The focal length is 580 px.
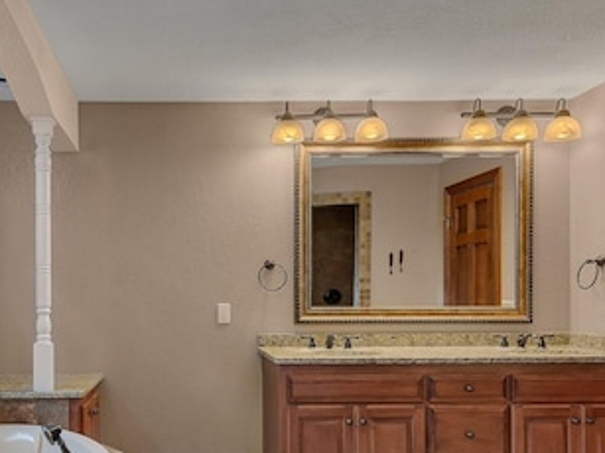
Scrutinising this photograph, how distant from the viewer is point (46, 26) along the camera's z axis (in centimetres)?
241

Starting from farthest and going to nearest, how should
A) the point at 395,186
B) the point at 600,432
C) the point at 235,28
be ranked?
1. the point at 395,186
2. the point at 600,432
3. the point at 235,28

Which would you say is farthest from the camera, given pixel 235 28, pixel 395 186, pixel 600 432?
pixel 395 186

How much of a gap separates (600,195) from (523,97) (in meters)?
0.70

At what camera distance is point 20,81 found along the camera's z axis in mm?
2286

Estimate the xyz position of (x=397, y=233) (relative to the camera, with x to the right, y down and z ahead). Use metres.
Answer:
(0.51, 0.06, 3.60)

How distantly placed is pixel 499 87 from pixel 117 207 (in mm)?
2212

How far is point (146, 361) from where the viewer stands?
3.23m

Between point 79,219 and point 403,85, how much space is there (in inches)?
76.0

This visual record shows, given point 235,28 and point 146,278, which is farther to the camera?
point 146,278

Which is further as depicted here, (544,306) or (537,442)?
(544,306)

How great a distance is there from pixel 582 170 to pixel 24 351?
3.32 m

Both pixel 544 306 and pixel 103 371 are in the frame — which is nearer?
pixel 103 371

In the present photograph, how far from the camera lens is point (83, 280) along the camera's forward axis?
10.5ft

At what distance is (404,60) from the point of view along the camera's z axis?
312 centimetres

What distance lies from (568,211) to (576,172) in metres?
0.22

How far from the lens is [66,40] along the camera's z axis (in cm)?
255

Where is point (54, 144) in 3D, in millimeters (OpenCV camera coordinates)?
(-1381, -461, 3114)

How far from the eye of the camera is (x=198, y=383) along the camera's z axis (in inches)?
129

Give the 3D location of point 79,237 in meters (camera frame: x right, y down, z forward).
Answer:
(-1.29, 0.06, 3.22)

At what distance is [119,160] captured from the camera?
3325 millimetres

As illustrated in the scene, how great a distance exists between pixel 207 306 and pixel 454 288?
1439 millimetres

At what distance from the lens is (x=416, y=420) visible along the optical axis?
290 cm
